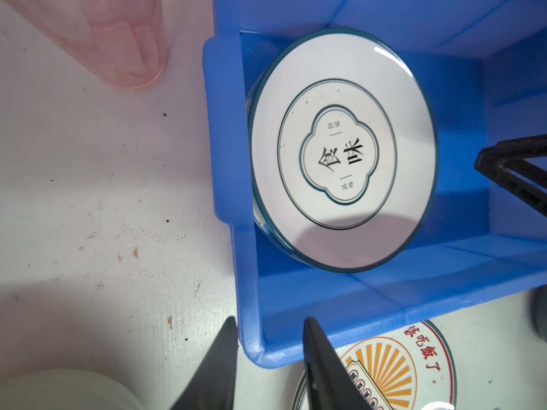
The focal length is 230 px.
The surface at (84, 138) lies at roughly 179 mm from the camera.
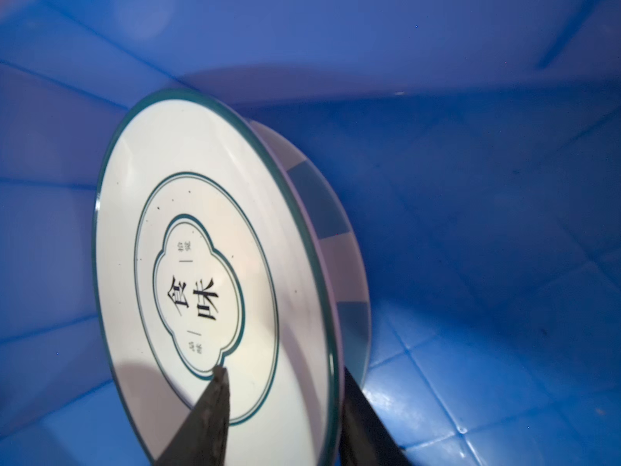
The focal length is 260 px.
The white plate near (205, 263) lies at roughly 128 mm from the camera.
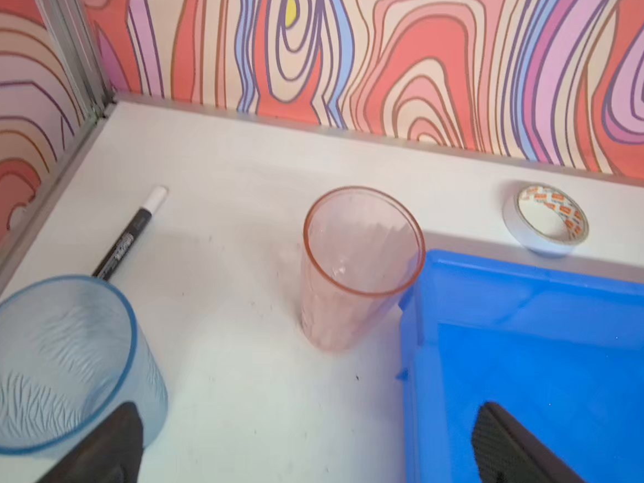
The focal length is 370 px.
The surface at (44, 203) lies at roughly 407 mm from the camera.
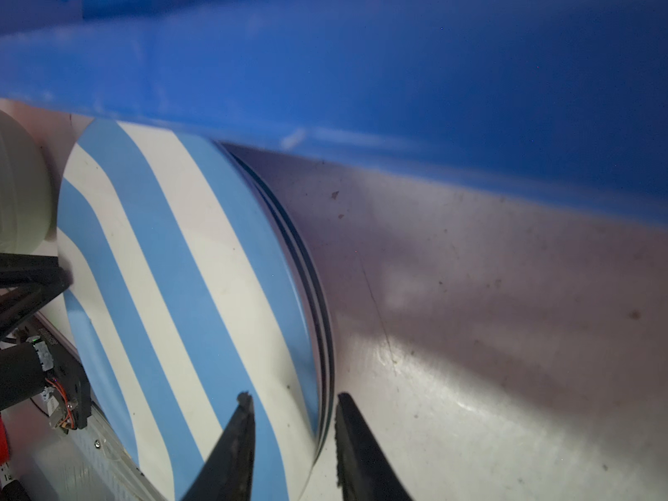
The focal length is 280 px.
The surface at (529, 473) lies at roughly 114 mm from the camera.
